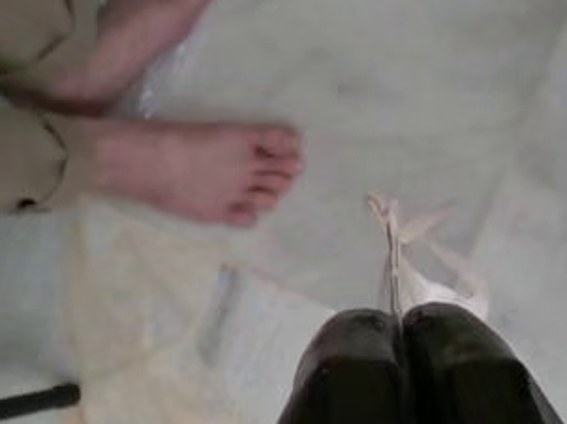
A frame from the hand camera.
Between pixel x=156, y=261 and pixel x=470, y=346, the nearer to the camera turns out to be pixel x=470, y=346.
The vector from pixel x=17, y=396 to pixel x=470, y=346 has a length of 26 in.
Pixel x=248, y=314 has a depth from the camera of 26 in.
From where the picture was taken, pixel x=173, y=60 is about 28 in away.
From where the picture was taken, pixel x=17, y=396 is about 27 in away.
